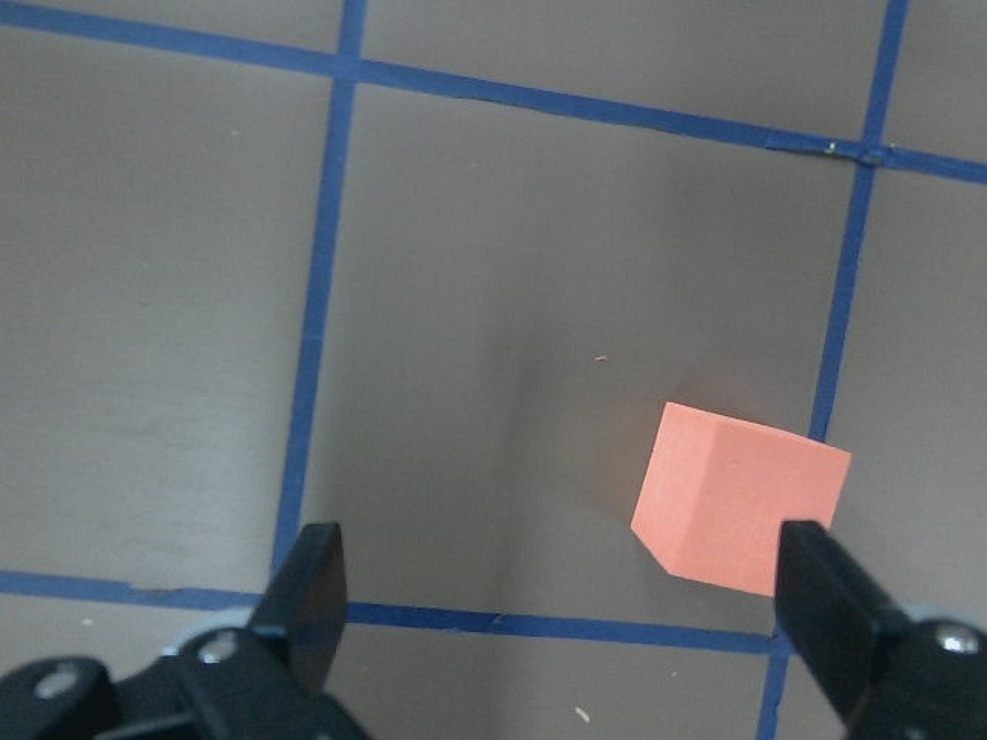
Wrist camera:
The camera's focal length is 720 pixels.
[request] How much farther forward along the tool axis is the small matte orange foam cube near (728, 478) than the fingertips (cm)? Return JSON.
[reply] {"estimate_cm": 12.2}
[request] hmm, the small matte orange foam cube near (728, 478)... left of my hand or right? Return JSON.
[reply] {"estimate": "right"}
